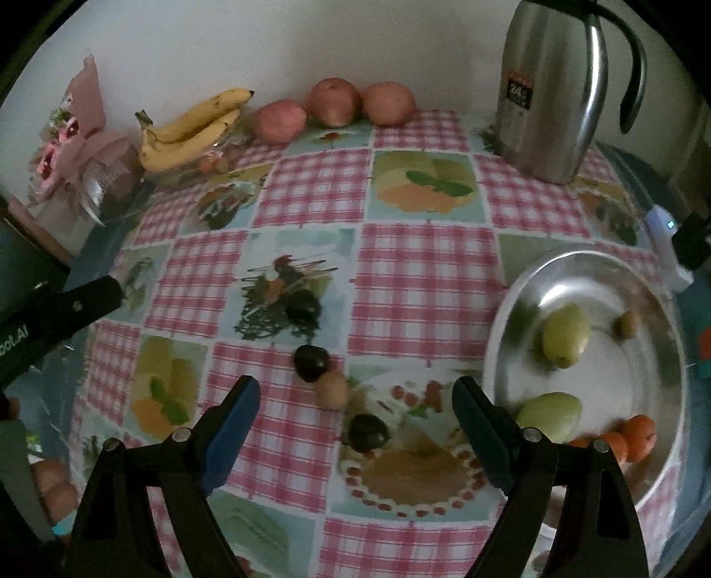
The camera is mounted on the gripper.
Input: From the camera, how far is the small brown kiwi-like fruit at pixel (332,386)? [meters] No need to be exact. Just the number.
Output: 0.17
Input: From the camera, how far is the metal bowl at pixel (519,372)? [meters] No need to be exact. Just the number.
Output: 0.17
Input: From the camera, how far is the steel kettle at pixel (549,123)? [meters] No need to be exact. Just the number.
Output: 0.18
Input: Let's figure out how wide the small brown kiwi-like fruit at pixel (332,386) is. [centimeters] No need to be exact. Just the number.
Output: 2
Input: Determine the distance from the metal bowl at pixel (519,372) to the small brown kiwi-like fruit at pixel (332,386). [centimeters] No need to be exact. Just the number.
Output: 13
